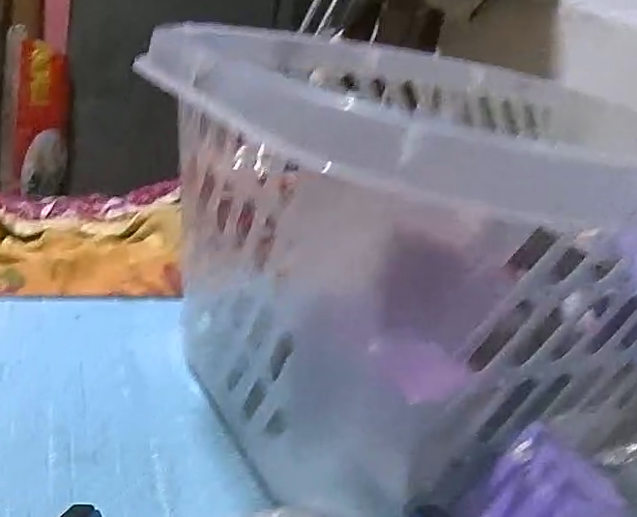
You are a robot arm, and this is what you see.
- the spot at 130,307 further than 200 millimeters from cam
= Yes.
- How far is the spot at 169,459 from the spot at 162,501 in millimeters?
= 21
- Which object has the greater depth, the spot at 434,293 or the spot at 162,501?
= spot at 162,501
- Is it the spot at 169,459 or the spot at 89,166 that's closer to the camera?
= spot at 169,459
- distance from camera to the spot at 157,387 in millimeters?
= 267
